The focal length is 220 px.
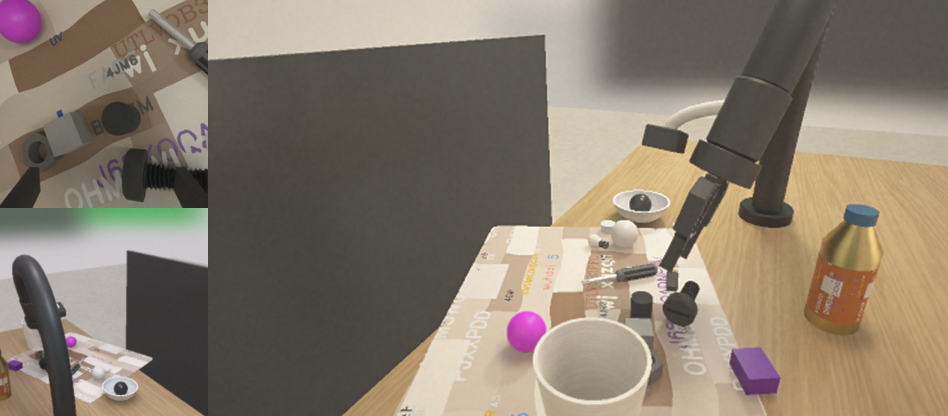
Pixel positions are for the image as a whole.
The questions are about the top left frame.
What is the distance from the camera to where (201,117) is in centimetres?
17.6

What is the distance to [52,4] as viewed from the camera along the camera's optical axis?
22.8 cm

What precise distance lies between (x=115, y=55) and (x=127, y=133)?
0.072 metres

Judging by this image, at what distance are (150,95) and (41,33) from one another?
13.1 centimetres

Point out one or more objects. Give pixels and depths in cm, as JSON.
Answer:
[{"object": "bolt", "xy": [152, 176], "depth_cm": 16.0}, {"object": "nut", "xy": [34, 154], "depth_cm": 21.4}, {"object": "ball", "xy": [17, 19], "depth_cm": 19.4}, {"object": "cap", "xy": [120, 118], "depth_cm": 16.6}, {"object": "cube", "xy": [68, 133], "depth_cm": 18.2}]

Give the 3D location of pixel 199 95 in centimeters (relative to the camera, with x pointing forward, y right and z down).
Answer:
(17.7, 7.7, -0.7)

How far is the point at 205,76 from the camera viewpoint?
6.95 inches

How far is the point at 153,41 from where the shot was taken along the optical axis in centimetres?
19.2

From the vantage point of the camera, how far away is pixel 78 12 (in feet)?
0.713

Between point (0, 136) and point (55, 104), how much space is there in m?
0.074

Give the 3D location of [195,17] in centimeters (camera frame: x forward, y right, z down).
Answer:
(18.2, 7.6, -7.2)

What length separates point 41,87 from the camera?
0.226m

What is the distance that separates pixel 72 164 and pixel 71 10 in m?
0.151

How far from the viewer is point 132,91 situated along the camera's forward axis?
0.640 ft

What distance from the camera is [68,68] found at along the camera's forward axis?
217mm
